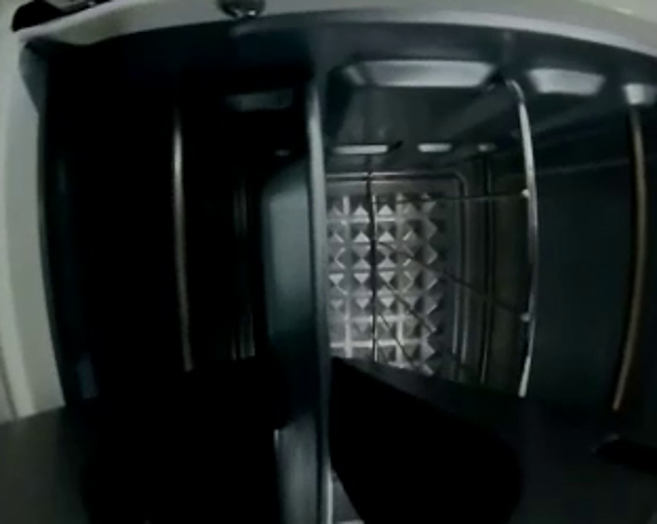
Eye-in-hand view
Estimate the camera's range to the spot at pixel (331,251). Report lengths in centimeters. Round it. approx. 29 cm
Distance of the spot at pixel (346,196) from the lens? Report lengths in centimeters. Round it. approx. 28 cm
depth from camera for the spot at pixel (476,182)
Report lengths in centimeters. Round it. approx. 27 cm
How far back from the lens is the spot at pixel (361,186)? Report lengths in centimeters. Round it. approx. 28 cm
